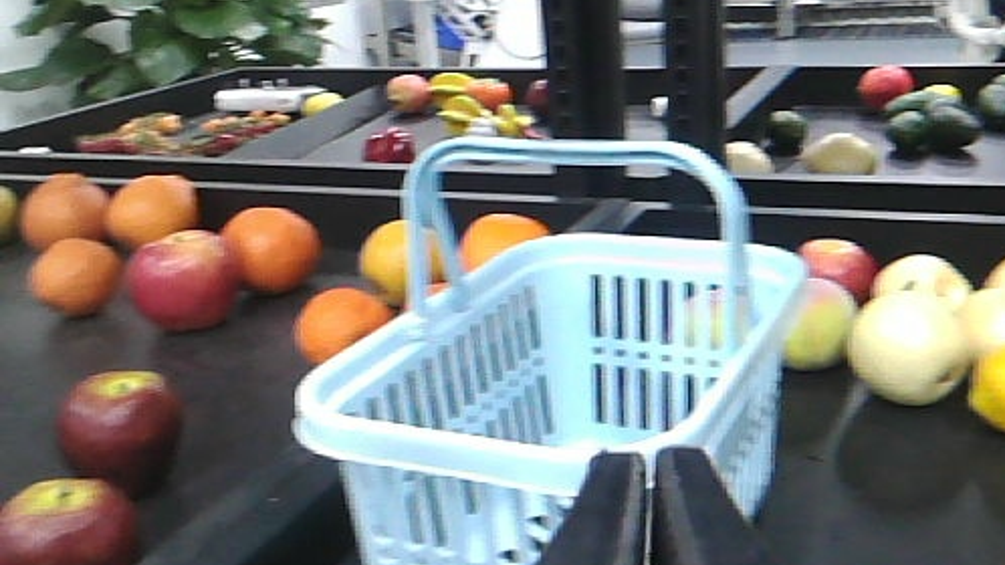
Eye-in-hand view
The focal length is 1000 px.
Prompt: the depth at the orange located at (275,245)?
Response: 0.999 m

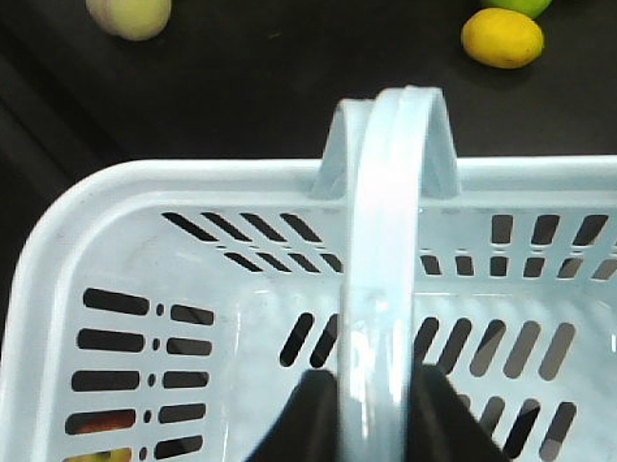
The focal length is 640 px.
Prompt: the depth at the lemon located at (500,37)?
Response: 0.632 m

